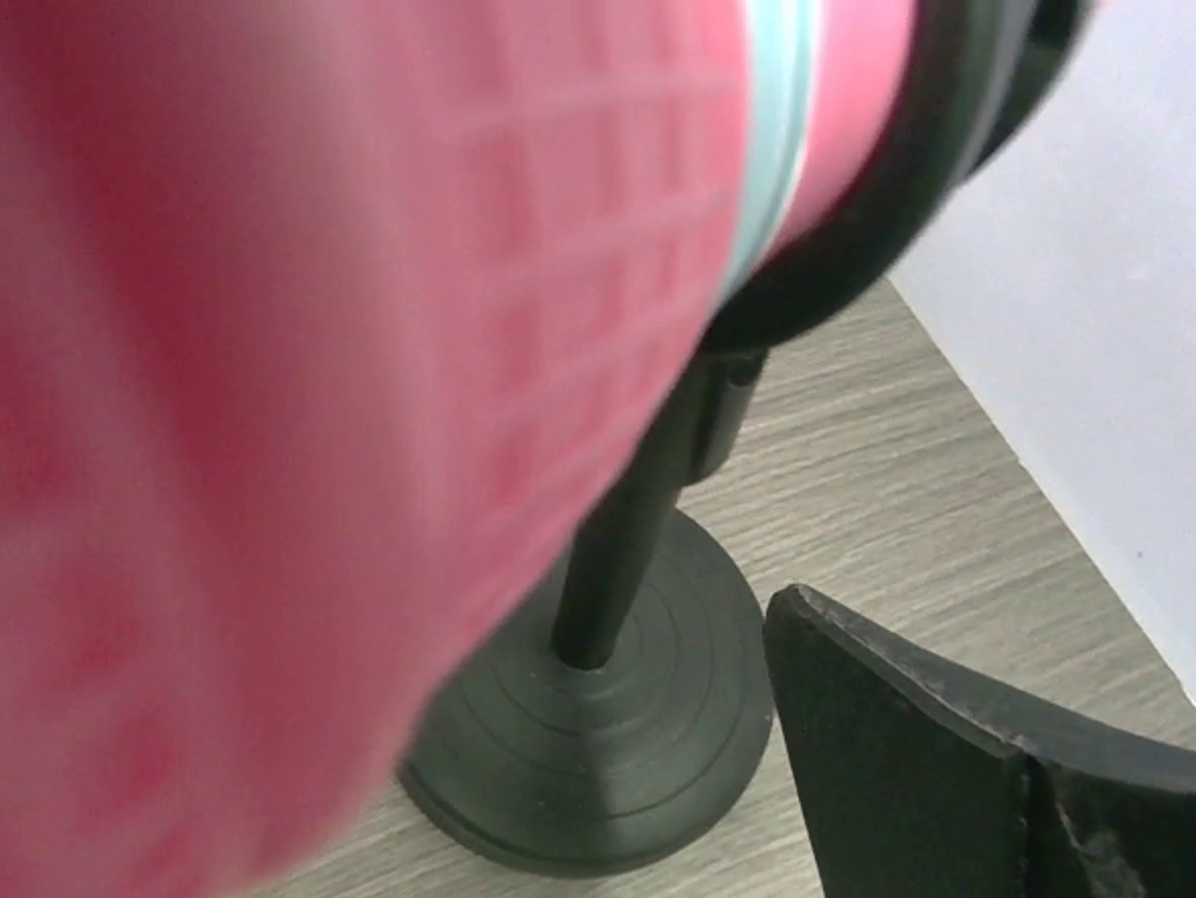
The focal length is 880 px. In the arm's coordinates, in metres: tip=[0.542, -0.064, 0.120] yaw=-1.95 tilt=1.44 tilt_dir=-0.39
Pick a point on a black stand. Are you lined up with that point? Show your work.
Black stand: at (590, 740)
Going straight down, the gripper lands at: (477, 751)
Gap right in the picture: about 0.029 m
Gap up in the picture: about 0.003 m
Picture right, in the arm's axes = (cos(yaw), sin(yaw)) = (cos(-1.95), sin(-1.95)) = (-0.370, -0.929)
Picture up, in the arm's axes = (-sin(yaw), cos(yaw)) = (0.929, -0.370)
Move = gap right * picture right + gap up * picture up = 0.029 * (-0.370, -0.929) + 0.003 * (0.929, -0.370) = (-0.008, -0.028) m
New position = tip + move = (0.542, -0.064) + (-0.008, -0.028) = (0.534, -0.092) m
Distance to move = sqrt((-0.008)^2 + (-0.028)^2) = 0.029 m
Lined up (within 0.02 m)? 0.029 >= 0.02, so no
